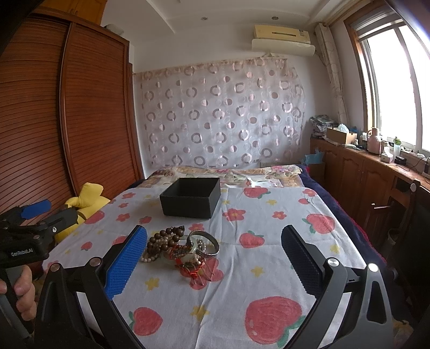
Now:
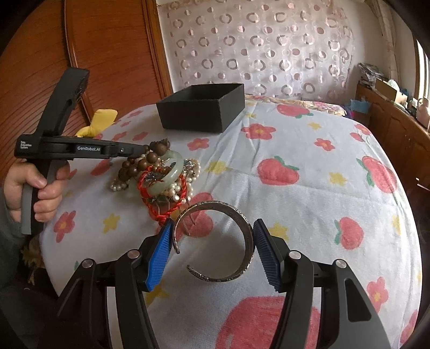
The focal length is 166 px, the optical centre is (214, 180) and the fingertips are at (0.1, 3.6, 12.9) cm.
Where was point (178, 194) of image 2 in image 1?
[200, 260]
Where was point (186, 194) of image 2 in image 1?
[204, 260]
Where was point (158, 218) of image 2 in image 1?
[191, 274]
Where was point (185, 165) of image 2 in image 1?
[198, 243]
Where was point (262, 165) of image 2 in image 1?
[241, 238]
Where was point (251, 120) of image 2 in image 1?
[227, 206]
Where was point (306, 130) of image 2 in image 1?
[266, 207]
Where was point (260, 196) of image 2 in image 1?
[244, 255]
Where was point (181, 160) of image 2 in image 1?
[194, 240]
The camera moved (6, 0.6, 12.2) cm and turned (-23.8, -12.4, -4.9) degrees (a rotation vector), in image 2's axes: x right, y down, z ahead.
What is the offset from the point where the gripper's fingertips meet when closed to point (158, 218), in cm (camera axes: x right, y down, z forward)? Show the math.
Match in image 1: (191, 274)
Lens distortion: large, but it mostly cancels out here
Without the rotation = (191, 274) rotated by (23.8, 12.4, 4.9) degrees = (224, 196)
Parallax in x = 224 - 158 = 66 px
Pixels from centre = 224 - 214 = 10 px
Depth = (focal length · move right - pixels from centre · move ahead) / parallax = (166 · 6 - 10 · 12.2) / 66 = (996 - 122) / 66 = 874 / 66 = 13.2 cm
Right of the camera ≈ -4.7 cm
Down from the camera ≈ 3.2 cm
Offset = (right, down, depth) - fingertips = (-4.7, 3.2, 13.2) - (0.1, 3.6, 12.9) = (-4.8, -0.4, 0.3) cm
Is that point where the fingertips would close? maybe
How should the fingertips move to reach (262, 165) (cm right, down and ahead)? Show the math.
Match in image 1: (241, 238)
Lens distortion: small
Without the rotation = (241, 238) rotated by (23.8, 12.4, 4.9) degrees = (275, 171)
Parallax in x = 275 - 262 = 13 px
Pixels from centre = 275 - 214 = 61 px
Depth = (focal length · move right - pixels from centre · move ahead) / parallax = (166 · 6 - 61 · 12.2) / 13 = (996 - 744.2) / 13 = 251.8 / 13 = 19.4 cm
Right of the camera ≈ 5.8 cm
Down from the camera ≈ -1.9 cm
Offset = (right, down, depth) - fingertips = (5.8, -1.9, 19.4) - (0.1, 3.6, 12.9) = (5.7, -5.5, 6.5) cm
Is that point where the fingertips would close? no
